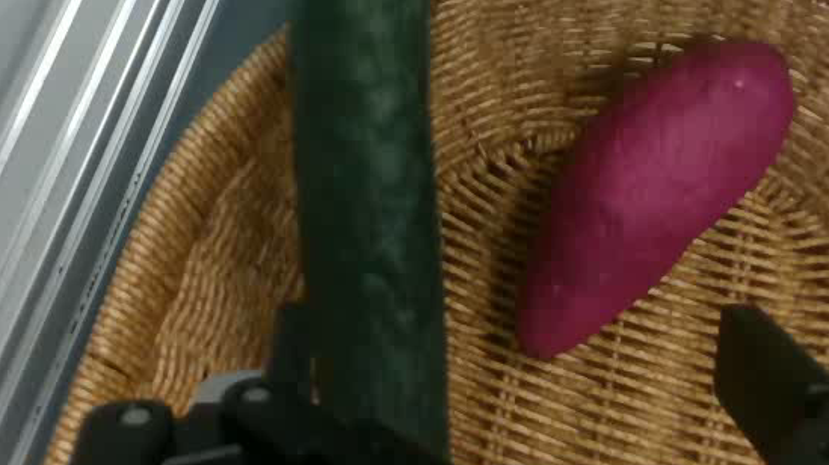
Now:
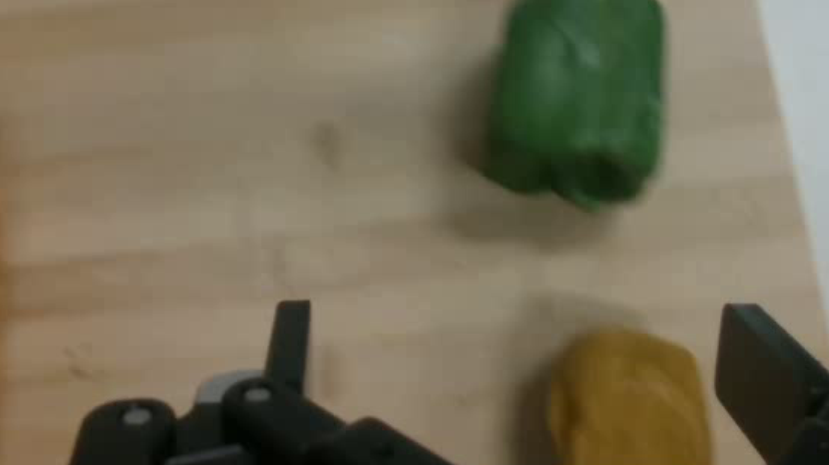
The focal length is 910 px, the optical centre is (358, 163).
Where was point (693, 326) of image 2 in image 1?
out of view
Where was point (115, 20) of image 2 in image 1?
out of view
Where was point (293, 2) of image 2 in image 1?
out of view
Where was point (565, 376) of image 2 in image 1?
out of view
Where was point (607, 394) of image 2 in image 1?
out of view
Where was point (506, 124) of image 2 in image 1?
out of view
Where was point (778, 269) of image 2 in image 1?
out of view
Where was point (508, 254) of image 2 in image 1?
out of view
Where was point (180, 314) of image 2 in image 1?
out of view
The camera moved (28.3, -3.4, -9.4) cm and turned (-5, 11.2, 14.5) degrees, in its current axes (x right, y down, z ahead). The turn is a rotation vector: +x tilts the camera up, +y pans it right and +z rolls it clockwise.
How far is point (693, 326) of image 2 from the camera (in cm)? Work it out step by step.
Same point in image 1: out of view, so can't triangulate
Depth ≈ 36.2 cm
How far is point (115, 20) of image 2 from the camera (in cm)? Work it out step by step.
Same point in image 1: out of view, so can't triangulate
Depth ≈ 41.6 cm
